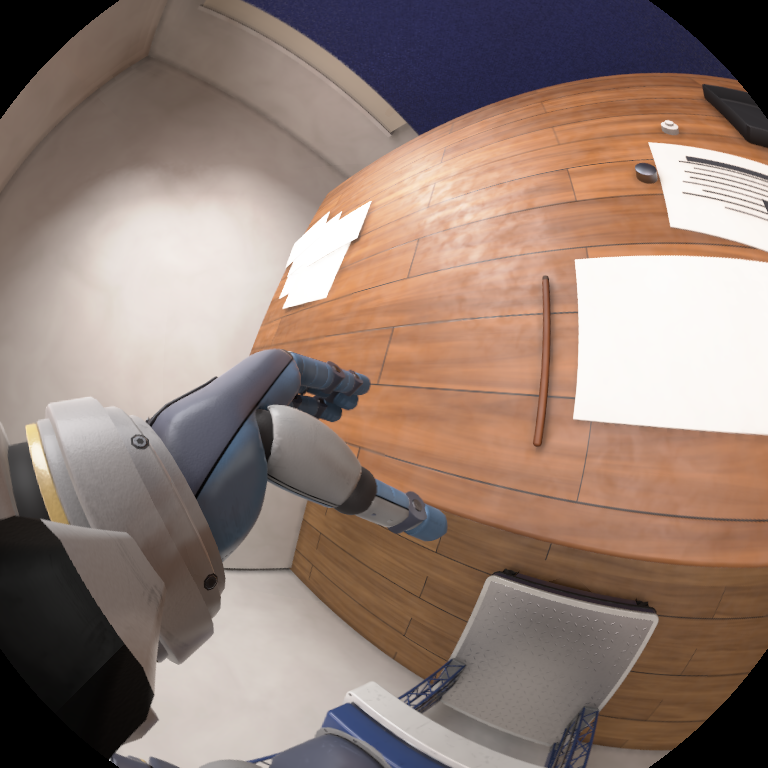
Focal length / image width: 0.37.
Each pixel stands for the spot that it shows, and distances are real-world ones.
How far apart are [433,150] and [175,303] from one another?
130.1cm

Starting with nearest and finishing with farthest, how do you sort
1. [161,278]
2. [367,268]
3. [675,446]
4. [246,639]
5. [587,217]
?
[675,446] → [587,217] → [367,268] → [246,639] → [161,278]

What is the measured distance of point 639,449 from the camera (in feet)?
0.632

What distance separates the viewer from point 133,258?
87.7 cm

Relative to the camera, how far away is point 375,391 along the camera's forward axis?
1.561 feet

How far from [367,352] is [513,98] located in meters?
0.992

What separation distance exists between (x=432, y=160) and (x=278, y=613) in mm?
2035

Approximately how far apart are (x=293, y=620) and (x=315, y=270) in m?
1.619

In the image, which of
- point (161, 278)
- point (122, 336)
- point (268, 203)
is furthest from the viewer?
point (268, 203)

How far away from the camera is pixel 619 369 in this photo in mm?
228

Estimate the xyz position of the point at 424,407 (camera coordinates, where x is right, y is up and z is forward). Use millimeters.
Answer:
(58, -33, 397)

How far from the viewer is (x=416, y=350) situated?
444mm

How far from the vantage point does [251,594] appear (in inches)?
44.40

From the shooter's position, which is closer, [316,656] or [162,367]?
[316,656]

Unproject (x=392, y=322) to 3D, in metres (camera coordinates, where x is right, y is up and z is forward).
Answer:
(0.016, 0.113, 0.506)

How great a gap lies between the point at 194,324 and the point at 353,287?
101.7 cm

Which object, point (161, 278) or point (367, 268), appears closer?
point (367, 268)

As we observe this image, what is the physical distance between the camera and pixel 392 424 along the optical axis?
1.398ft

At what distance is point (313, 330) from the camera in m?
0.712

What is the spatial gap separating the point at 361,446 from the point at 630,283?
1.517 feet

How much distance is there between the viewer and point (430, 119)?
0.887 m

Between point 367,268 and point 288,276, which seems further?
point 288,276

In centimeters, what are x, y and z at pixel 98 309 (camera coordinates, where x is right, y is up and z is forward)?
(-132.3, 34.5, 78.4)
